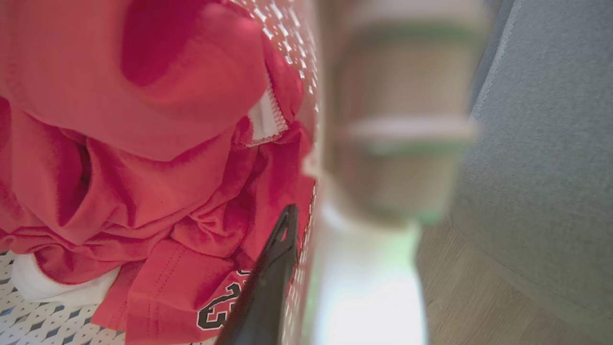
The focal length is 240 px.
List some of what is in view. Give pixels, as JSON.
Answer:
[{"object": "blurred handle", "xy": [368, 268]}]

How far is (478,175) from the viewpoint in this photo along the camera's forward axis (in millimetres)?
222

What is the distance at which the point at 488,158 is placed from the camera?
0.217m
